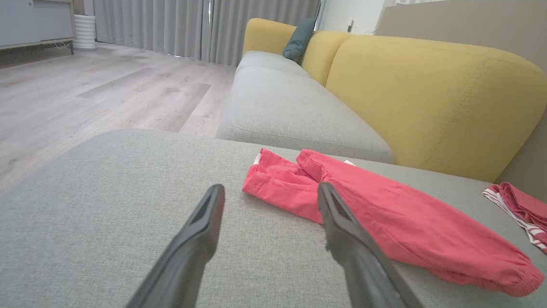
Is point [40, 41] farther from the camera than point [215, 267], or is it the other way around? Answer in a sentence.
The farther one is point [40, 41].
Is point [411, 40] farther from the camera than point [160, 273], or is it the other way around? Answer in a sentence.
The farther one is point [411, 40].
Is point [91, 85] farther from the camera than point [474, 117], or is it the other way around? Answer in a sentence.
The farther one is point [91, 85].
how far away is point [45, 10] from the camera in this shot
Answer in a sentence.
It's 1.990 m away.
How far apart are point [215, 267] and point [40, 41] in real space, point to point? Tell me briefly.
Close to 2.898 m.
